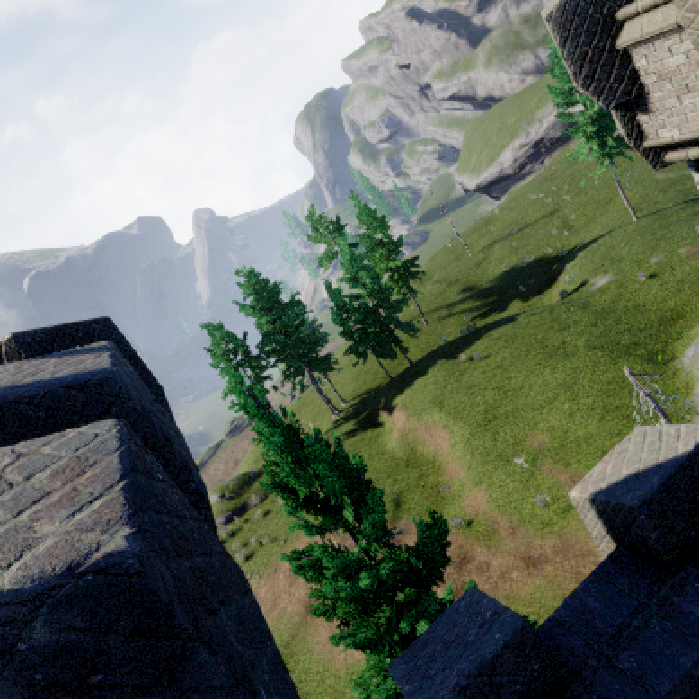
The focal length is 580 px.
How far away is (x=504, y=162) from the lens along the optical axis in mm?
73772

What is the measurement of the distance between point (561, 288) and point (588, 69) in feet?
117

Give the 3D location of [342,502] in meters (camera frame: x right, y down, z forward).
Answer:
(-0.24, 3.15, 12.84)

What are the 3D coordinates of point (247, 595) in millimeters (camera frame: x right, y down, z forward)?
(-512, 1158, 2902)

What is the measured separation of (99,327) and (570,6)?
828 cm

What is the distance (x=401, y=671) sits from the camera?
6.84 m

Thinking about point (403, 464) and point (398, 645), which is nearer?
point (398, 645)

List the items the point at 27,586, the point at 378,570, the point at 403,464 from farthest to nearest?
the point at 403,464 → the point at 378,570 → the point at 27,586

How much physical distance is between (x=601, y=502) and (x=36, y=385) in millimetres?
6169

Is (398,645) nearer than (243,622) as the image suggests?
No

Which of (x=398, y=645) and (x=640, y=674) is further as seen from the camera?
(x=398, y=645)

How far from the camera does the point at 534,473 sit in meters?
27.9

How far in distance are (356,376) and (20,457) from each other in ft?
156

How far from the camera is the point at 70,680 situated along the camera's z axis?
168 cm

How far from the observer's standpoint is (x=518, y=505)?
27353mm

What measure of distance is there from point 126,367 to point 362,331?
37.8m

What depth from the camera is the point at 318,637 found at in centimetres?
2902

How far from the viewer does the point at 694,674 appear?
20.5 ft

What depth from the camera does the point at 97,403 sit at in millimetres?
3917

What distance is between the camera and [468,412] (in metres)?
33.8

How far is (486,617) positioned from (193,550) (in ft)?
16.7

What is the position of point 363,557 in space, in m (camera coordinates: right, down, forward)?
(0.21, 4.52, 13.67)

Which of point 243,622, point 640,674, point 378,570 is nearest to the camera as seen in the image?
point 243,622
